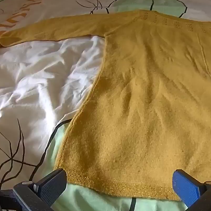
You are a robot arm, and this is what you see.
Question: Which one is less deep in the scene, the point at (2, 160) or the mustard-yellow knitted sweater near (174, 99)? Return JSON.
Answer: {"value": "point at (2, 160)"}

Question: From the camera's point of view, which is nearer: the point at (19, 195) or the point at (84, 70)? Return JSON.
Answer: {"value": "point at (19, 195)"}

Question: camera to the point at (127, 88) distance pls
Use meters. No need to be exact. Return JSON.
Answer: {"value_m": 0.29}

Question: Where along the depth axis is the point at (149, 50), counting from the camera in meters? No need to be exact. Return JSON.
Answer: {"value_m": 0.35}

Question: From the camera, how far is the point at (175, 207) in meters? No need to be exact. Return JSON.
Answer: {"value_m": 0.17}

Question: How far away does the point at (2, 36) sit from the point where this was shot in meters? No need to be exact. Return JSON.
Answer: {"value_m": 0.45}

